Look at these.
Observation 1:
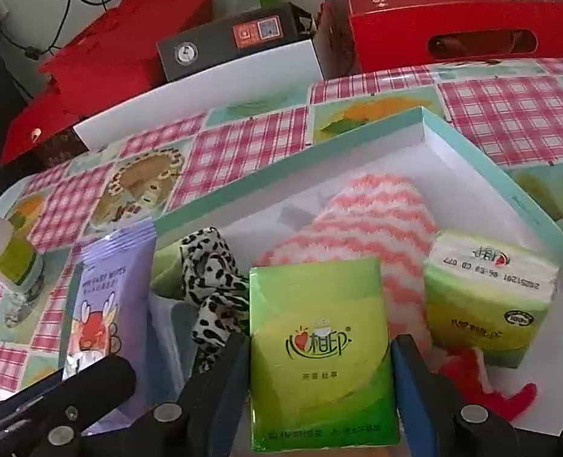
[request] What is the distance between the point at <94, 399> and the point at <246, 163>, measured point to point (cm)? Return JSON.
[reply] {"value_cm": 24.4}
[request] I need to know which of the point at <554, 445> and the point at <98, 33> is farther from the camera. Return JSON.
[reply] {"value": "point at <98, 33>"}
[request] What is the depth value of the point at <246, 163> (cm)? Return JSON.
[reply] {"value_cm": 32.3}
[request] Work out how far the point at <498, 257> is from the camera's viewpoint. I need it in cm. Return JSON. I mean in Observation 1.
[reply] {"value_cm": 11.1}
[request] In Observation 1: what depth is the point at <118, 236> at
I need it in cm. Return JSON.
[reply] {"value_cm": 18.0}
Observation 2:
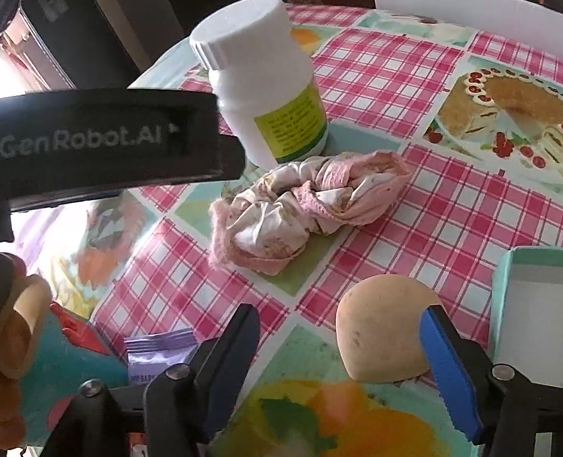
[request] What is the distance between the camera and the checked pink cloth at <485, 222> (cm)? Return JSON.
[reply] {"value_cm": 14.2}
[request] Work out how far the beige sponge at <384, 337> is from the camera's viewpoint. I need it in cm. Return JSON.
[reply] {"value_cm": 11.8}
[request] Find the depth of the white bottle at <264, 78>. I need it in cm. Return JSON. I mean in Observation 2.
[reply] {"value_cm": 14.4}
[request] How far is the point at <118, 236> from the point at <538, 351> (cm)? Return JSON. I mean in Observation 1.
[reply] {"value_cm": 21.6}
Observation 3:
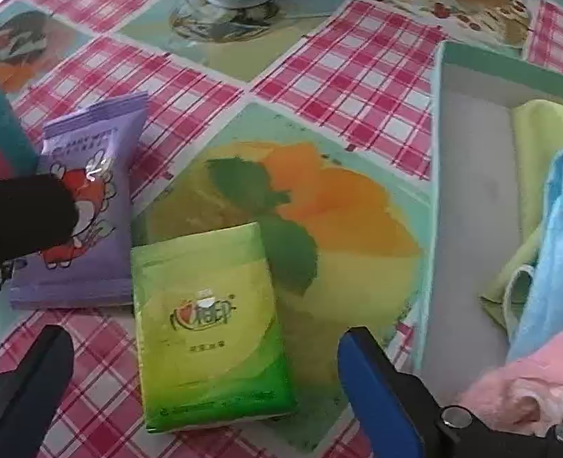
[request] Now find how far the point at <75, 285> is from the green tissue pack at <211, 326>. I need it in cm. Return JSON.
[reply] {"value_cm": 6.1}
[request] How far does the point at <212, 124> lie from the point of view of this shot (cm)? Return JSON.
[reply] {"value_cm": 19.9}
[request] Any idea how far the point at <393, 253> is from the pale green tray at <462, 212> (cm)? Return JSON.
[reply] {"value_cm": 3.8}
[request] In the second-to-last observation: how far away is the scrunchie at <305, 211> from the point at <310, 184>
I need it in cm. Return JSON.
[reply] {"value_cm": 1.4}
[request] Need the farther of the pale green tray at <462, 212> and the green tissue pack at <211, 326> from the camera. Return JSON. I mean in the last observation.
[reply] {"value": "pale green tray"}
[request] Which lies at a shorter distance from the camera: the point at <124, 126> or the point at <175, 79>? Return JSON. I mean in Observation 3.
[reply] {"value": "point at <124, 126>"}
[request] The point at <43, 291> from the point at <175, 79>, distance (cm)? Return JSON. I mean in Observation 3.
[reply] {"value_cm": 13.3}
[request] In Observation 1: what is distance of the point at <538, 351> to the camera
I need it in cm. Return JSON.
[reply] {"value_cm": 13.7}
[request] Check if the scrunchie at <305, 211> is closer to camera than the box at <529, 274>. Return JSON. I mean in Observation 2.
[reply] {"value": false}
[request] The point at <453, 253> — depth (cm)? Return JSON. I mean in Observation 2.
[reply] {"value_cm": 14.1}
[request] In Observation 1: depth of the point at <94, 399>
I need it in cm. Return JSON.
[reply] {"value_cm": 11.2}
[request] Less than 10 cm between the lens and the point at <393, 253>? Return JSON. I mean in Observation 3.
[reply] {"value": false}
